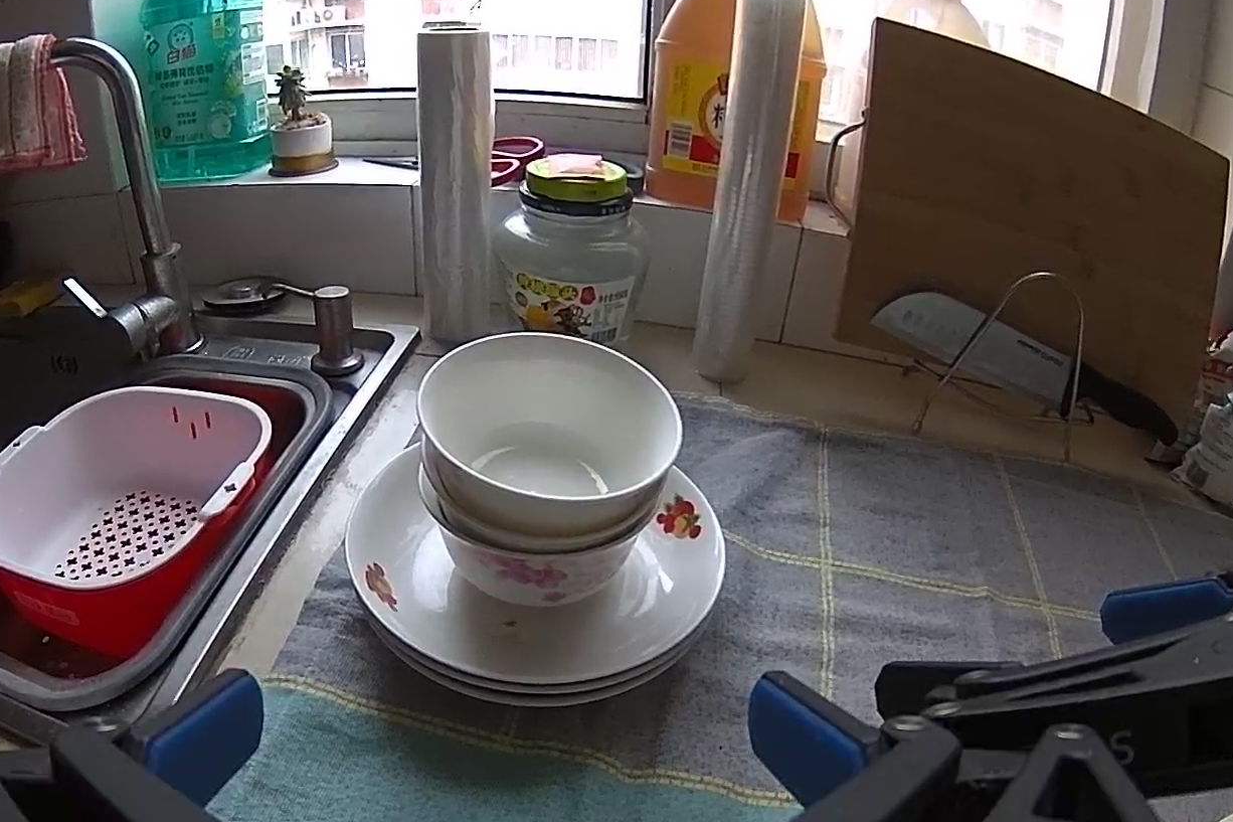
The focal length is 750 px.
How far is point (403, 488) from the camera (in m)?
0.388
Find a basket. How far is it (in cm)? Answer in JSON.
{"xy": [99, 516], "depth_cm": 50.8}
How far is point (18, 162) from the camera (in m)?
0.433
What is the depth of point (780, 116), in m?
0.433
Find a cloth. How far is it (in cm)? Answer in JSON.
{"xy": [9, 117], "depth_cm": 40.1}
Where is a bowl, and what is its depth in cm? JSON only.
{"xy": [551, 435], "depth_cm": 35.9}
